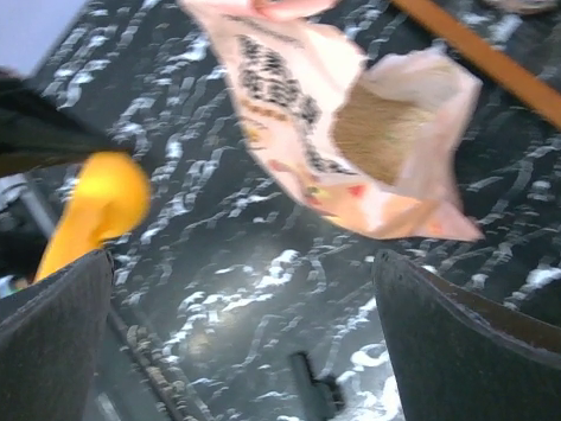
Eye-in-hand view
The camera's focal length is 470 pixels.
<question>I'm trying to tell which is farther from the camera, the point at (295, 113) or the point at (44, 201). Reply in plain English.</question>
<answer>Measured from the camera, the farther of the point at (295, 113) and the point at (44, 201) is the point at (44, 201).</answer>
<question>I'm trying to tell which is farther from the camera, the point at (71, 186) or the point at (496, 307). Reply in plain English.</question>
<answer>Measured from the camera, the farther of the point at (71, 186) and the point at (496, 307) is the point at (71, 186).</answer>
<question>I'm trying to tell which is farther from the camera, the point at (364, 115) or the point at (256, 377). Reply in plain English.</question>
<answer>Measured from the camera, the farther of the point at (364, 115) and the point at (256, 377) is the point at (256, 377).</answer>
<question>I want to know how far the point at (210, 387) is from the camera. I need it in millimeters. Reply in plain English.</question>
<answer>Measured from the camera, the point at (210, 387) is 534mm away.</answer>
